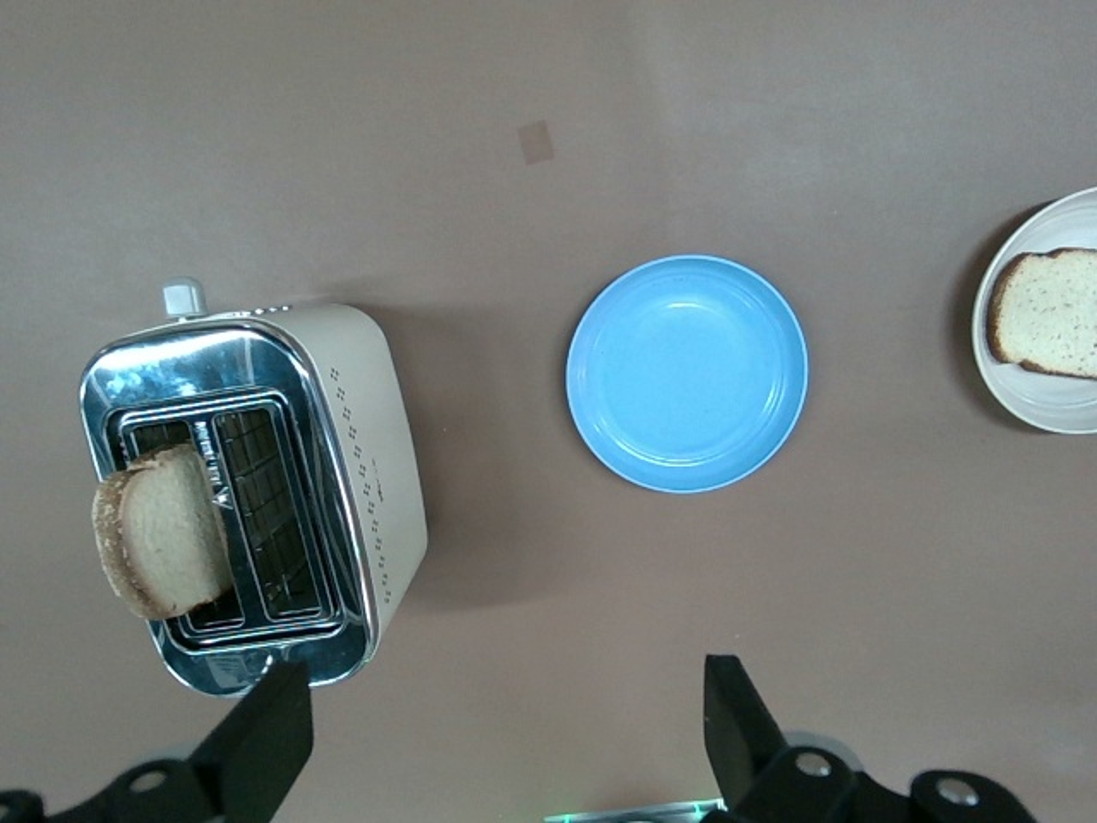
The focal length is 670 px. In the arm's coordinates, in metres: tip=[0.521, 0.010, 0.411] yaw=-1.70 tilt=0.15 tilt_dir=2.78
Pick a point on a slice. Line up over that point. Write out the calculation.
Slice: pixel (158, 523)
Where the gripper would land: (558, 375)
Error right in the image ~ -0.232 m
Error up in the image ~ -0.048 m
Image right, in the arm's axes = (cos(yaw), sin(yaw)) = (cos(-1.70), sin(-1.70)) = (-0.129, -0.992)
Image up, in the arm's axes = (-sin(yaw), cos(yaw)) = (0.992, -0.129)
Move = error right * image right + error up * image up = -0.232 * (-0.129, -0.992) + (-0.048) * (0.992, -0.129) = (-0.018, 0.236) m
Target = tip + move = (0.521, 0.010) + (-0.018, 0.236) = (0.503, 0.246) m
Distance to move = sqrt((-0.018)**2 + 0.236**2) = 0.237 m
Lined up to begin with (within 0.02 m)? 0.237 >= 0.02, so no
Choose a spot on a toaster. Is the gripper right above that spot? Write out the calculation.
Toaster: pixel (283, 393)
Where the gripper would land: (558, 375)
Error right in the image ~ -0.158 m
Error up in the image ~ 0.025 m (measured in the arm's xy plane; from this camera angle, the point appears below the landing spot)
Image right, in the arm's axes = (cos(yaw), sin(yaw)) = (cos(-1.70), sin(-1.70)) = (-0.129, -0.992)
Image up, in the arm's axes = (-sin(yaw), cos(yaw)) = (0.992, -0.129)
Move = error right * image right + error up * image up = -0.158 * (-0.129, -0.992) + 0.025 * (0.992, -0.129) = (0.045, 0.154) m
Target = tip + move = (0.521, 0.010) + (0.045, 0.154) = (0.566, 0.164) m
Distance to move = sqrt(0.045**2 + 0.154**2) = 0.160 m
Lined up (within 0.02 m)? 0.160 >= 0.02, so no
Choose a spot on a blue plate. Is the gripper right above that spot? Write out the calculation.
Blue plate: pixel (688, 359)
Where the gripper would land: (558, 375)
Error right in the image ~ 0.110 m
Error up in the image ~ 0.013 m
Image right, in the arm's axes = (cos(yaw), sin(yaw)) = (cos(-1.70), sin(-1.70)) = (-0.129, -0.992)
Image up, in the arm's axes = (-sin(yaw), cos(yaw)) = (0.992, -0.129)
Move = error right * image right + error up * image up = 0.110 * (-0.129, -0.992) + 0.013 * (0.992, -0.129) = (-0.001, -0.111) m
Target = tip + move = (0.521, 0.010) + (-0.001, -0.111) = (0.520, -0.101) m
Distance to move = sqrt((-0.001)**2 + (-0.111)**2) = 0.111 m
Lined up (within 0.02 m)? 0.111 >= 0.02, so no
